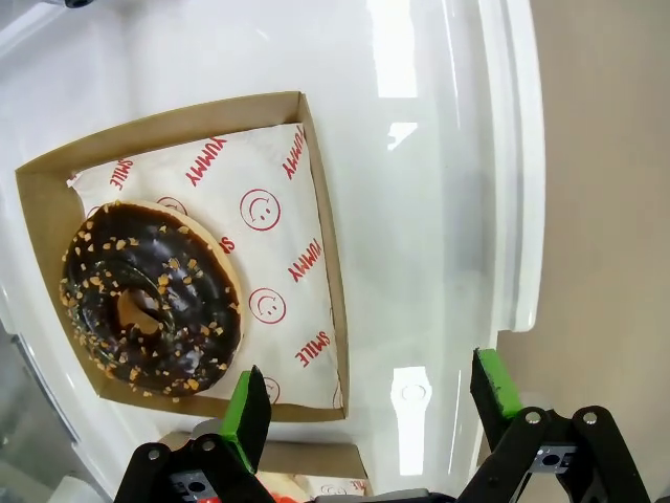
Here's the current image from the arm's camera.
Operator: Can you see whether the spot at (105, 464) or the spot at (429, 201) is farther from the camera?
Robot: The spot at (105, 464)
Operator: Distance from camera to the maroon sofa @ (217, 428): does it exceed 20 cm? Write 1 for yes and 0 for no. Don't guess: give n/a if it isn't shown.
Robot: n/a
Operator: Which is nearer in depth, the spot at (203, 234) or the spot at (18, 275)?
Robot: The spot at (203, 234)
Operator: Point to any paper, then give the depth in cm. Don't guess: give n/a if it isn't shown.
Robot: (263, 200), 15.4 cm
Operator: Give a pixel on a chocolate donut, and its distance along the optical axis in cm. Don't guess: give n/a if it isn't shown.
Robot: (150, 299), 15.4 cm
